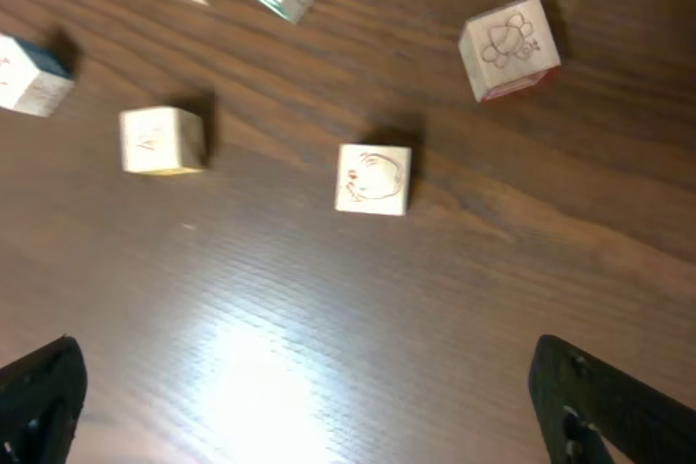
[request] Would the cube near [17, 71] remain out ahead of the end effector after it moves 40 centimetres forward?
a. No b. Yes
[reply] a
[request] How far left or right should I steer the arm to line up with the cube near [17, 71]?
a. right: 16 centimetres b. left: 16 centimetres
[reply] b
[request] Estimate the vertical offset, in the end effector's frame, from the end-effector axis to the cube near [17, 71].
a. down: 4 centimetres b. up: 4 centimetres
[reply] b
